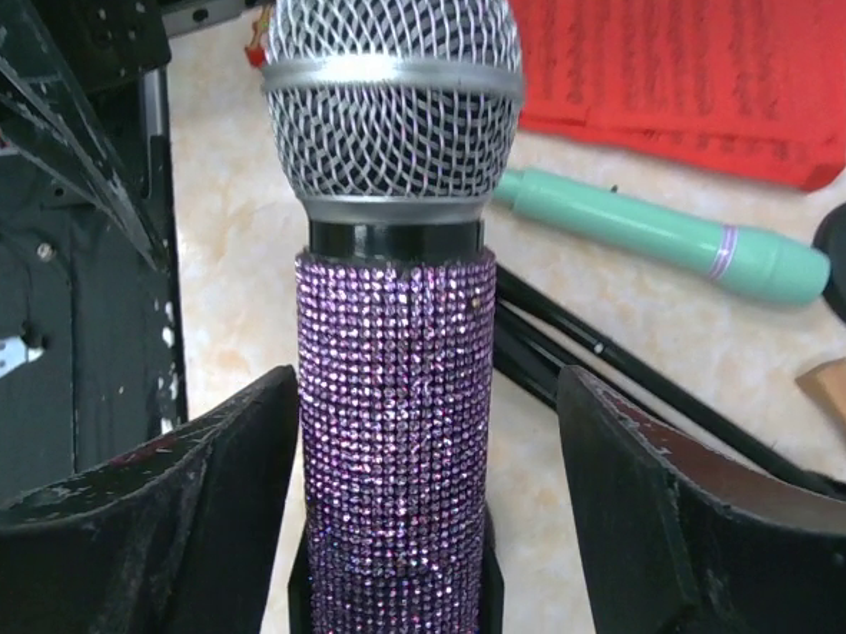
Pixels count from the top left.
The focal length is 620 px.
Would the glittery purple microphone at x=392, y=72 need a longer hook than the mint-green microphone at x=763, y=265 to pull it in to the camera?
no
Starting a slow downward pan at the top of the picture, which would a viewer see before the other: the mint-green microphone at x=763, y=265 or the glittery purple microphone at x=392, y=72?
the glittery purple microphone
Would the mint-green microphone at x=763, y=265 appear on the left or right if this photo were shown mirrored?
left
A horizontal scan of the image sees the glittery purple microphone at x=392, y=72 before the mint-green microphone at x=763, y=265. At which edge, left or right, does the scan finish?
right
